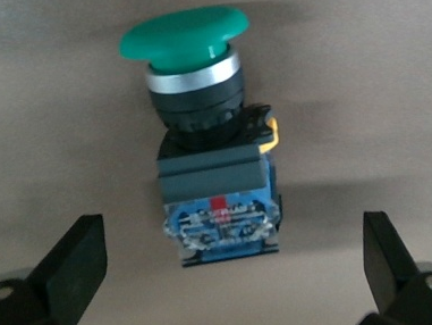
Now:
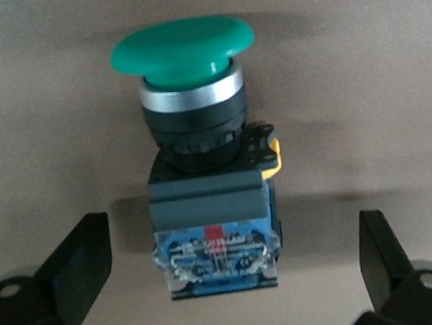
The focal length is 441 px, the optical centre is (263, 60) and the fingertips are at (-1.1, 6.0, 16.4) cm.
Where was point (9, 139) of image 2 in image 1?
[30, 126]
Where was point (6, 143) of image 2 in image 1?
[27, 131]
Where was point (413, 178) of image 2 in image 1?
[404, 153]
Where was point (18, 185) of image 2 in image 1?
[40, 169]
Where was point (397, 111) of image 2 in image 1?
[386, 90]
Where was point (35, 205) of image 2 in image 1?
[56, 186]
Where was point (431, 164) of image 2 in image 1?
[421, 139]
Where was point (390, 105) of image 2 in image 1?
[379, 84]
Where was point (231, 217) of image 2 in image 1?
[233, 188]
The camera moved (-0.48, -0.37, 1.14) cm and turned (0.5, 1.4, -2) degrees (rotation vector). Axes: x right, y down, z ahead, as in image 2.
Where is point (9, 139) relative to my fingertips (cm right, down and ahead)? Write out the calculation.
Same point in image 1: (30, 126)
Lens distortion: small
Without the rotation = (30, 126) rotated by (-0.5, -1.4, 2) degrees = (13, 122)
Disparity in y = 122 - 139 = -17 px
Pixels from centre = 122 - 60 = 62 px
Depth = (focal length * move down - pixels from centre * move ahead) / disparity = (441 * (-0.37) - 62 * 1.14) / (-17) = (-163.17 - 70.68) / (-17) = -233.85 / (-17) = 13.8 cm
Right of the camera = (x - centre x) * depth / focal length = (9 - 263) * 13.8 / 441 = -7.9 cm
Down from the camera = (y - centre y) * depth / focal length = (139 - 60) * 13.8 / 441 = 2.5 cm
From the fingertips = (right, down, depth) - fingertips = (-7.9, 2.5, 13.8) - (-1.1, 6.0, 16.4) = (-6.8, -3.5, -2.6) cm
Would closing now pinch that exact spot? no
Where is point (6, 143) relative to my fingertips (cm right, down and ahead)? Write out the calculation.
Same point in image 1: (27, 131)
Lens distortion: small
Without the rotation = (27, 131) rotated by (-0.5, -1.4, 2) degrees = (10, 127)
Disparity in y = 127 - 143 = -16 px
Pixels from centre = 127 - 60 = 67 px
Depth = (focal length * move down - pixels from centre * move ahead) / disparity = (441 * (-0.37) - 67 * 1.14) / (-16) = (-163.17 - 76.38) / (-16) = -239.55 / (-16) = 15.0 cm
Right of the camera = (x - centre x) * depth / focal length = (6 - 263) * 15.0 / 441 = -8.7 cm
Down from the camera = (y - centre y) * depth / focal length = (143 - 60) * 15.0 / 441 = 2.8 cm
From the fingertips = (right, down, depth) - fingertips = (-8.7, 2.8, 15.0) - (-1.1, 6.0, 16.4) = (-7.6, -3.2, -1.4) cm
Would closing now pinch that exact spot? no
